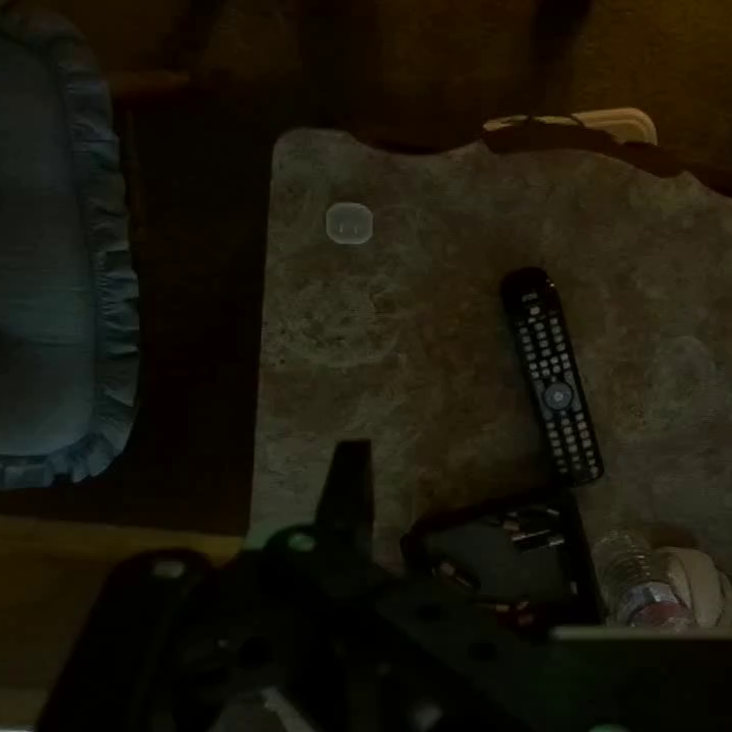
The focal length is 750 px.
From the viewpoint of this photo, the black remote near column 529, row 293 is 641 millimetres away.
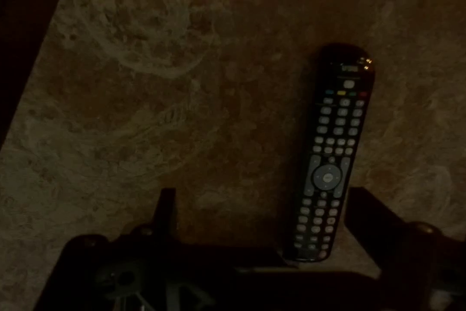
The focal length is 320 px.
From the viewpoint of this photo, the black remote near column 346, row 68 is 252 millimetres away.
